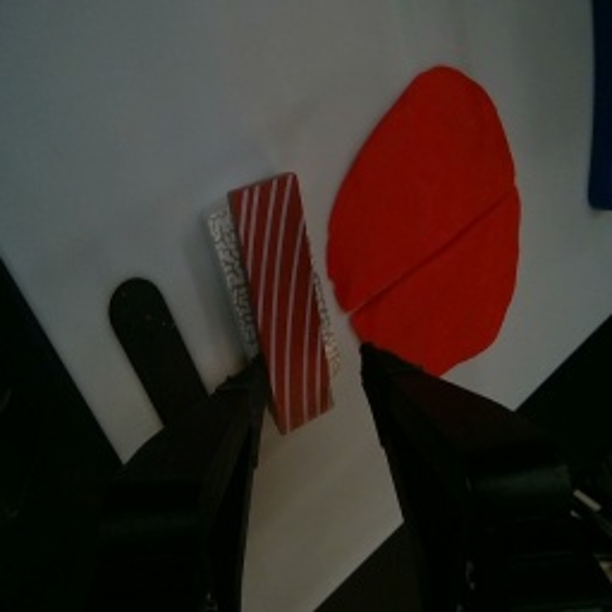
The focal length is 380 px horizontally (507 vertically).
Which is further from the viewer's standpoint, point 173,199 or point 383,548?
point 383,548

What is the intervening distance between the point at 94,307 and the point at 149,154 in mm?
53

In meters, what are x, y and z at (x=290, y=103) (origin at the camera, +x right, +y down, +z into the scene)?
(-0.008, -0.071, 0.173)

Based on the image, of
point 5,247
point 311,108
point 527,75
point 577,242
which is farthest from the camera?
point 577,242

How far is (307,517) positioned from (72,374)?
0.134 metres

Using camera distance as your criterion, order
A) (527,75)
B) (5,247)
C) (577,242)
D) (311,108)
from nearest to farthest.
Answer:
(5,247), (311,108), (527,75), (577,242)

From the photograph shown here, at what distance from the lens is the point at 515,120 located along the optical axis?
21.7 cm

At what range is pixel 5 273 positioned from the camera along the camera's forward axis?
0.137m

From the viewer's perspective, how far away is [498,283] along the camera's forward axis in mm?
234

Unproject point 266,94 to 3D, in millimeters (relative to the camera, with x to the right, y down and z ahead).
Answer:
(-18, -73, 169)

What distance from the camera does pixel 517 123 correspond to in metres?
0.218

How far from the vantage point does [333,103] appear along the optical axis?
18.0cm

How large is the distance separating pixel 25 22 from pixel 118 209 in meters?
0.055

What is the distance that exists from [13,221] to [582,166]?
1.018 feet

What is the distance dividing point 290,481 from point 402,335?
0.087 metres

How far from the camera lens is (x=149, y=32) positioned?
0.145 metres

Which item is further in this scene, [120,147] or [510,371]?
[510,371]

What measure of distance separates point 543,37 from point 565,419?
0.684ft

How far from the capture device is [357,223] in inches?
7.46

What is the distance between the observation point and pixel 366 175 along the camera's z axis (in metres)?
0.188

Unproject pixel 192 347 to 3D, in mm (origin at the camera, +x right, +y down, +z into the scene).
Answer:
(-53, 14, 174)

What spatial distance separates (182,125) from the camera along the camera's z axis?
0.159 metres

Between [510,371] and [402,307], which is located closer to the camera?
[402,307]
